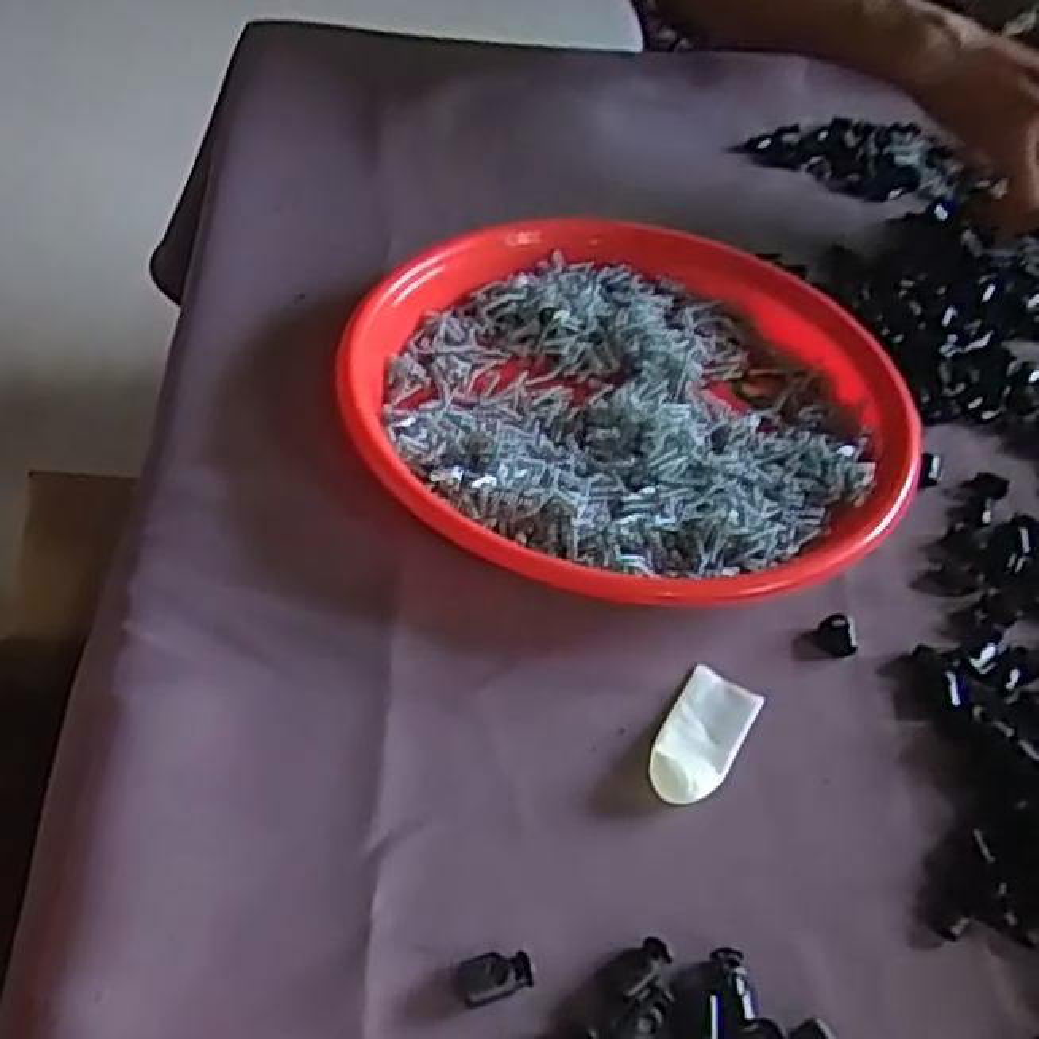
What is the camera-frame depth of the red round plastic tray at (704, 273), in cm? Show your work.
Edge pixels: (337, 354), (919, 471)
True size across the line of sight ≈ 25.5 cm
Size in pixels = √((919 - 337)² + (471 - 354)²) = 594 px
Focal length ≈ 1090 px
Distance = focal length · true size / size in pixels = 1090 · 25.5 / 594 = 46.8 cm
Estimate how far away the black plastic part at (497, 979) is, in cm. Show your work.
Edge pixels: (453, 989), (531, 963)
True size across the line of sight ≈ 2.3 cm
Size in pixels = √((531 - 453)² + (989 - 963)²) = 82 px
Distance = focal length · true size / size in pixels = 1090 · 2.3 / 82 = 30.6 cm
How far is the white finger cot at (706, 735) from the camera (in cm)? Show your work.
Edge pixels: (730, 681), (668, 804)
True size across the line of sight ≈ 4.6 cm
Size in pixels = √((730 - 668)² + (804 - 681)²) = 138 px
Distance = focal length · true size / size in pixels = 1090 · 4.6 / 138 = 36.3 cm
